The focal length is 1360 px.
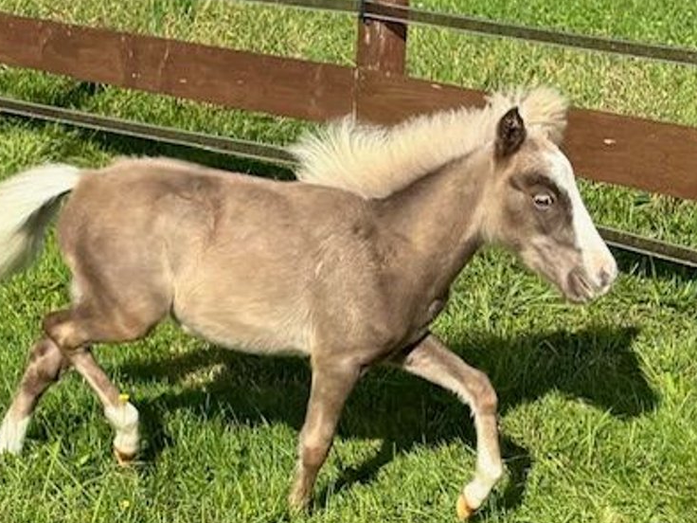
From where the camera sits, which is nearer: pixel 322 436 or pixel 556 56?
pixel 322 436

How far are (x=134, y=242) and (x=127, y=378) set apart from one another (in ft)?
3.22

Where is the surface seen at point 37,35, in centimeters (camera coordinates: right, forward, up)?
(-173, 751, 125)

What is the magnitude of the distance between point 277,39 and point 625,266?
3375 millimetres

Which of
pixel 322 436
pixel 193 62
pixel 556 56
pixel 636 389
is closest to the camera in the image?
pixel 322 436

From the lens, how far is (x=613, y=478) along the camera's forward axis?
452 centimetres

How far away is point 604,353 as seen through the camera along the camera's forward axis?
5443 mm

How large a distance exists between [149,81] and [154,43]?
0.64ft

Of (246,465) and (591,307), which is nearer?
(246,465)

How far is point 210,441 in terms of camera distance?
4.51 meters

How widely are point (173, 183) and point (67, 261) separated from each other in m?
0.47

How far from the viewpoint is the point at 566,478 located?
179 inches

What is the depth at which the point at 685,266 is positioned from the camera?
596cm

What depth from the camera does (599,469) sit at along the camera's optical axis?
4.60m

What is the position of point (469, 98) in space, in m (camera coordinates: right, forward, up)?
(0.51, 5.81, 0.69)

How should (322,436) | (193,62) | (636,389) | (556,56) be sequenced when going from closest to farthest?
(322,436), (636,389), (193,62), (556,56)

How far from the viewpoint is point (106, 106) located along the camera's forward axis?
8226 mm

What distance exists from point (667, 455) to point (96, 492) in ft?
6.34

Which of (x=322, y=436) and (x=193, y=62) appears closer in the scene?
(x=322, y=436)

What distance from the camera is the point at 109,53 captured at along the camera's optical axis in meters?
7.19

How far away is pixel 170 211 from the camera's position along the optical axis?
14.3 ft

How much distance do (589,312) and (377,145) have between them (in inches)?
65.8

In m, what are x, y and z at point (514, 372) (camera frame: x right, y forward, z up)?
(0.64, 5.28, -0.43)
